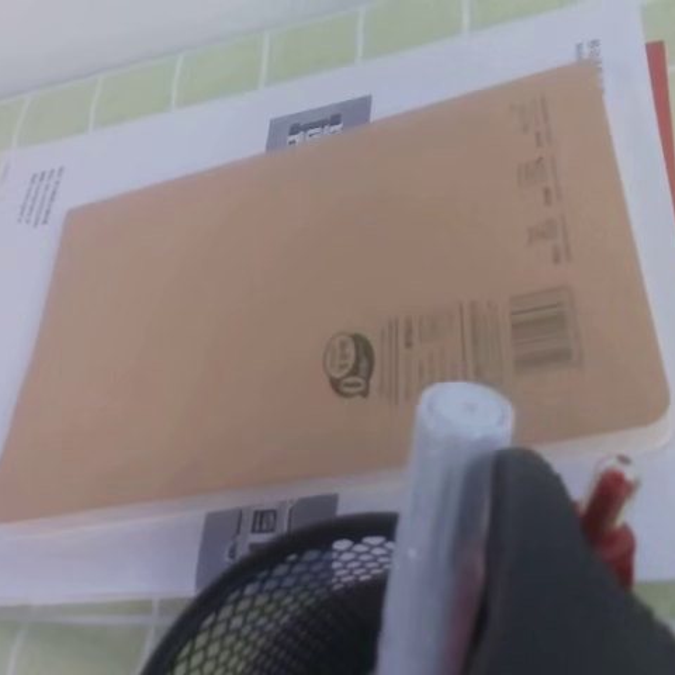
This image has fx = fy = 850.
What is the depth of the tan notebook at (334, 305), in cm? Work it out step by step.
Actual span ≈ 21.3 cm
Endpoints: (28, 373), (634, 239)
Apparent span = sqrt((634 - 28)^2 + (373 - 239)^2) = 621 px
Depth = focal length * actual span / apparent span = 850 * 21.3 / 621 = 29.2 cm
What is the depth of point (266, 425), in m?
0.26
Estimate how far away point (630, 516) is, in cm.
22.6
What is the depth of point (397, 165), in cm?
30.5
